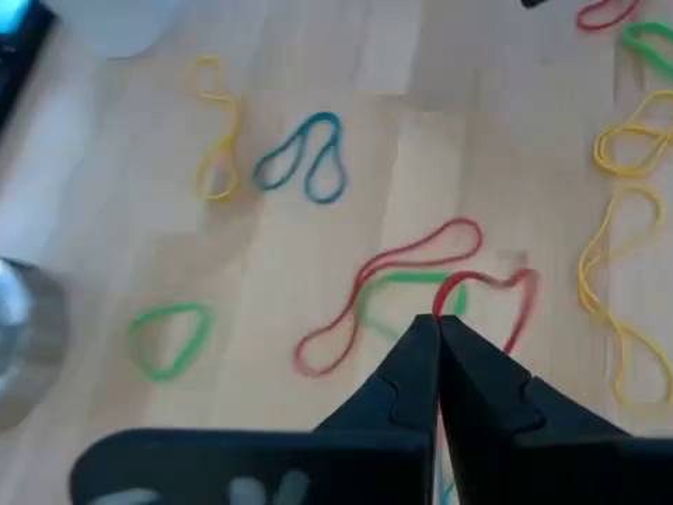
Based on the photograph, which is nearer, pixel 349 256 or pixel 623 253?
pixel 623 253

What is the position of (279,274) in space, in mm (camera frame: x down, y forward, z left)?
(15, 317, 38)

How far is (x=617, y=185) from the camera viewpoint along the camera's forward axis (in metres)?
0.27

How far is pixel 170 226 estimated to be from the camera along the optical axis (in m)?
0.36

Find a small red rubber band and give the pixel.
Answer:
(497, 281)

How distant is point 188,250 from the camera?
1.140 ft

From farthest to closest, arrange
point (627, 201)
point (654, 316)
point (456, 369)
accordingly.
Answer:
point (627, 201) > point (654, 316) > point (456, 369)

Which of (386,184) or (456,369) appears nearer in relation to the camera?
(456,369)

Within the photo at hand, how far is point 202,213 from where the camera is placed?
355 mm

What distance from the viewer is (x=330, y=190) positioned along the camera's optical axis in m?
0.33

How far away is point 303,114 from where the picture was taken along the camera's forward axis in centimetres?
35.8

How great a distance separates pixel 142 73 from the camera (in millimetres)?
430

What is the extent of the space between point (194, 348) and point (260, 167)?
0.460 ft

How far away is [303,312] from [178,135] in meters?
0.20

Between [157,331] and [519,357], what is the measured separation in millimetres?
244

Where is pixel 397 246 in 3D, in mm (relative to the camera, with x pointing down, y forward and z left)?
(-4, 298, -41)

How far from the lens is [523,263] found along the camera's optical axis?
268 millimetres

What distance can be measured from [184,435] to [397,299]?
254 mm
